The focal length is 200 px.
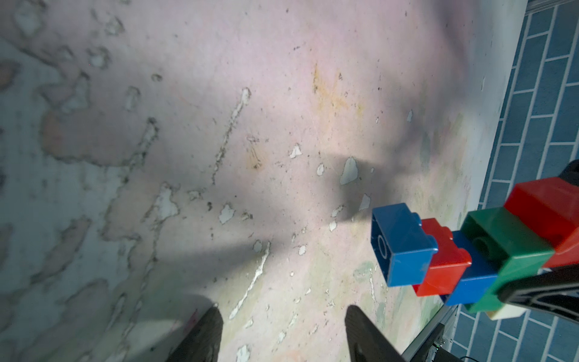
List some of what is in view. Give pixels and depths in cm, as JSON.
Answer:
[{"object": "outer blue brick", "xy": [401, 244], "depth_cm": 11.0}]

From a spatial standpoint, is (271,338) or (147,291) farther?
(271,338)

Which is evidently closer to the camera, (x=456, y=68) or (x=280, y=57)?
(x=280, y=57)

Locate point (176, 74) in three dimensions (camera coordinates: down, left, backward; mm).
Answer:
(-38, 37, -70)

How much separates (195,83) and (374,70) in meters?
0.12

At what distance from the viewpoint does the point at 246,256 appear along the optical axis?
0.10 m

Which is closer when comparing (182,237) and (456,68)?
(182,237)

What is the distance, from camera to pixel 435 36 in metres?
0.19

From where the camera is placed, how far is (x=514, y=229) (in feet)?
0.40

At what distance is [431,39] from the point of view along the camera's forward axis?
186 mm

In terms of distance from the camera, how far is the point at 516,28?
17.15 inches

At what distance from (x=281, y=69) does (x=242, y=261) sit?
88 mm

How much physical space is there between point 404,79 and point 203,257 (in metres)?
0.20

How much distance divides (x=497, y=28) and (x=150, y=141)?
1.706 ft

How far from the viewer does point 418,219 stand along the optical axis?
0.12 metres

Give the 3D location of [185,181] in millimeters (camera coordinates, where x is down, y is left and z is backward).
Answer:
(-4, 37, -78)

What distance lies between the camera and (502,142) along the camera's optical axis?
21.45 inches

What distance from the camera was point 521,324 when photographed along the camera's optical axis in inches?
20.90
